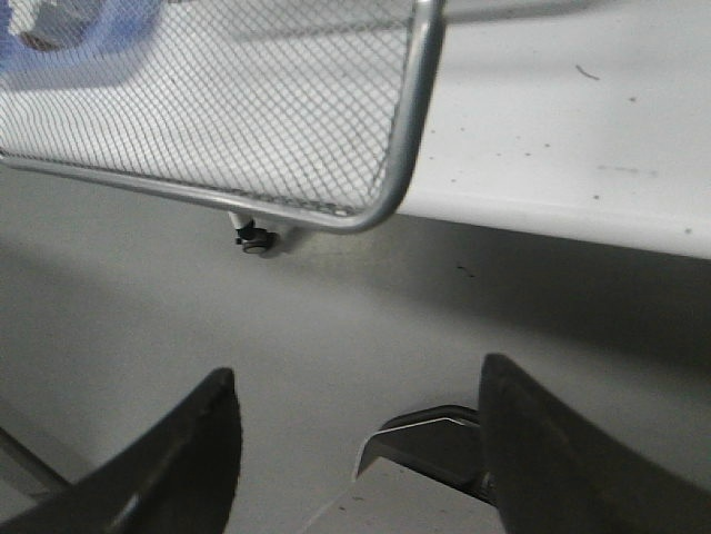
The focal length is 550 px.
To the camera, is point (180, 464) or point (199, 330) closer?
point (180, 464)

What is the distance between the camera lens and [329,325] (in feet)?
3.907

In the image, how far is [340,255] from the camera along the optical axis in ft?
3.961

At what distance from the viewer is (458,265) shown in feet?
3.411

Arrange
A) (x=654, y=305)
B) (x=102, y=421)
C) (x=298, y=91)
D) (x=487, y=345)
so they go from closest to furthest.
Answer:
(x=298, y=91)
(x=654, y=305)
(x=487, y=345)
(x=102, y=421)

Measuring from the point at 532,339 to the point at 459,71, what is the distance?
0.773m

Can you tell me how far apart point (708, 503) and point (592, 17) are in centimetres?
20.2

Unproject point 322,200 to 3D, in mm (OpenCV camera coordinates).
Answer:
(-8, -15, 157)

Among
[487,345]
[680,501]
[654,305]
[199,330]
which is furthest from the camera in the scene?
[199,330]

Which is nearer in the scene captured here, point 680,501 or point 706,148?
point 680,501

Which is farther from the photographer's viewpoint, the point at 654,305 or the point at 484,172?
the point at 654,305

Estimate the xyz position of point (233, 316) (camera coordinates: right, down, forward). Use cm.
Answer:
(-29.5, 15.5, 136.6)

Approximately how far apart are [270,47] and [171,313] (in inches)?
51.11

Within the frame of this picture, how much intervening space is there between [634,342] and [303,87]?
76.0cm

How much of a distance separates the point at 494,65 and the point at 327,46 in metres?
0.098

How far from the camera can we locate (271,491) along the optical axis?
1208mm

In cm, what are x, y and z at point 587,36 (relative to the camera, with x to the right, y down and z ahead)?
(9.2, -8.6, 21.7)

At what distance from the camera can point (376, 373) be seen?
1.104 m

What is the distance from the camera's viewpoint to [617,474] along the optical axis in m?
0.070

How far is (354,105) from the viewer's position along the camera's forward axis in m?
0.277

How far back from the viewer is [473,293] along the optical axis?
1.013 meters

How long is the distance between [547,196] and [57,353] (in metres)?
1.908

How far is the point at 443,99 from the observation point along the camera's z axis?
9.80 inches
